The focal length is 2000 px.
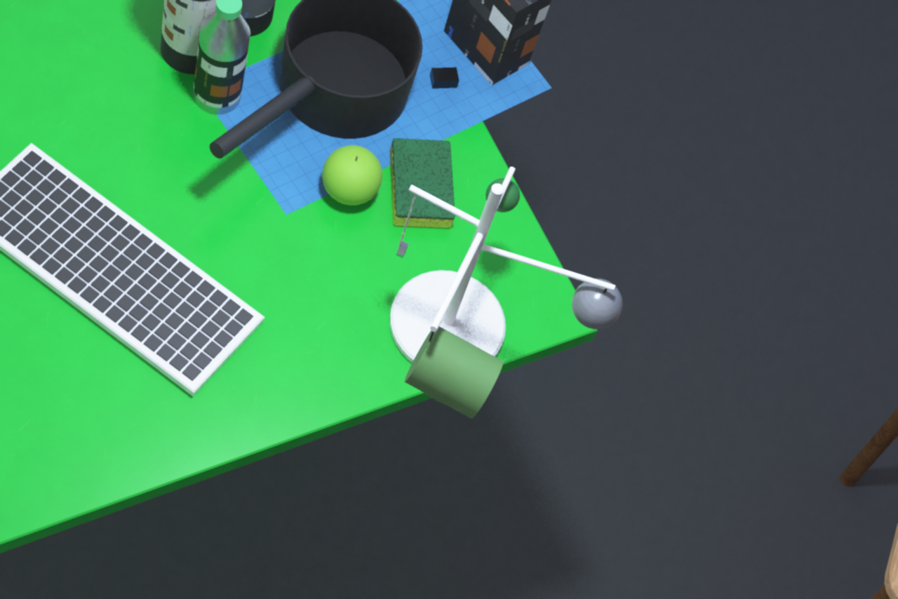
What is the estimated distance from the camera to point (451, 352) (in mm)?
2118

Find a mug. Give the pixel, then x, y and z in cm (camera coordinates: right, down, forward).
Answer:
(454, 372), at (0.6, 7.7, 211.5)

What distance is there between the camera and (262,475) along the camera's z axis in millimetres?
3075

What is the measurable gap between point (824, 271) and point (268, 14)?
1304 mm

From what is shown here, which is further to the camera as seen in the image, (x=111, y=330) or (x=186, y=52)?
(x=186, y=52)

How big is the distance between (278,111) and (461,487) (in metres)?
0.937

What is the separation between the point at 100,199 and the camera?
2.377m

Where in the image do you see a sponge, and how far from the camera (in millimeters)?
(424, 174), 2459 millimeters

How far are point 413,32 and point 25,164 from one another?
0.503 m

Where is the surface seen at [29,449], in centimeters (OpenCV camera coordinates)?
(-46.7, 16.7, 222.5)

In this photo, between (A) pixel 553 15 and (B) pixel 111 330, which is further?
(A) pixel 553 15

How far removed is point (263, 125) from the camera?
2.360 meters

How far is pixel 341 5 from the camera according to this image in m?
2.524

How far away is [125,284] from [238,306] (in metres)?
0.134

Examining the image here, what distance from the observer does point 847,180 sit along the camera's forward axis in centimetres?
354.3

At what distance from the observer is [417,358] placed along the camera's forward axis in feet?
7.019

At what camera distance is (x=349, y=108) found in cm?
243.4

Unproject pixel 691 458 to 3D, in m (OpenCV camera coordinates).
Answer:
(0.390, 0.256, 3.221)

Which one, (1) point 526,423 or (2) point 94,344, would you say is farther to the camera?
(1) point 526,423
